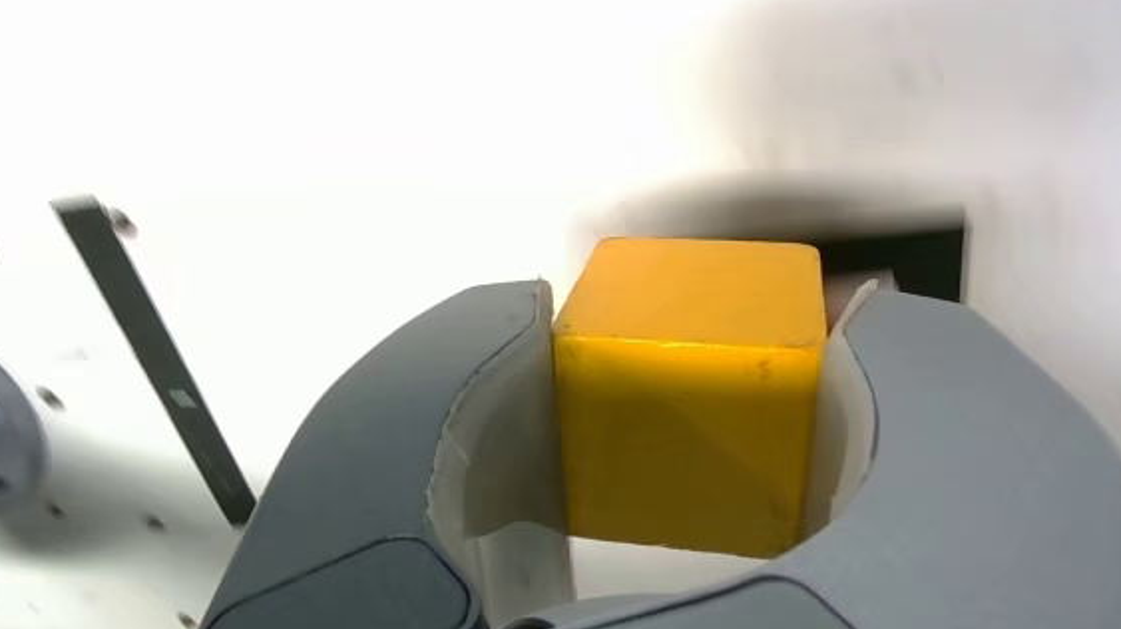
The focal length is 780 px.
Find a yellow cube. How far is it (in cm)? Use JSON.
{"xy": [687, 341], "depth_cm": 10.7}
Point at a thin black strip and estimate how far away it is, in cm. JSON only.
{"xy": [90, 229], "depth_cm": 26.7}
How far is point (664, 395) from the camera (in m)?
0.110
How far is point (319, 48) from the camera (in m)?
0.220
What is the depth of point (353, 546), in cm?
7.5
